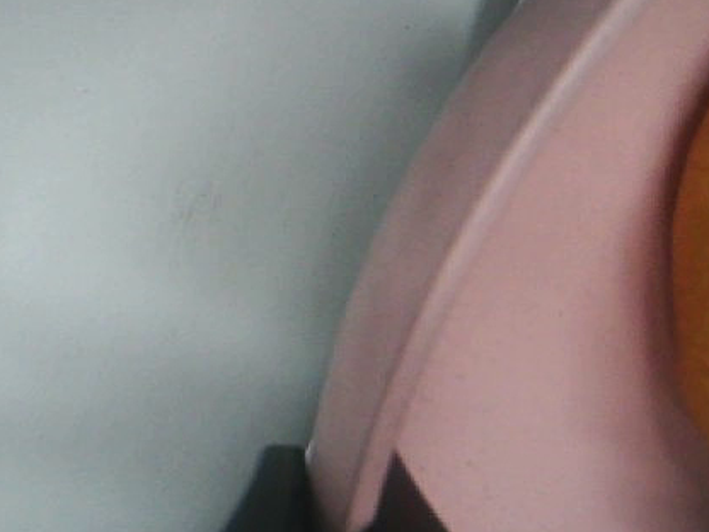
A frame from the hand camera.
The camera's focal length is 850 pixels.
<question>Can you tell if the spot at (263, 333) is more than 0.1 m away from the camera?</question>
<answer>yes</answer>
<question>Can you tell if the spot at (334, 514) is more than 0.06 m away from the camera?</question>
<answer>yes</answer>
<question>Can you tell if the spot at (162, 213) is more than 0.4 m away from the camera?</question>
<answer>no</answer>
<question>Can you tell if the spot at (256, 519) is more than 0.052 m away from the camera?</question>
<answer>yes</answer>
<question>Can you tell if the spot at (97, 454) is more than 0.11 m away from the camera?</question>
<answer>yes</answer>
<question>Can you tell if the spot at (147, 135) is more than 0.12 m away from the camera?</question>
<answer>yes</answer>
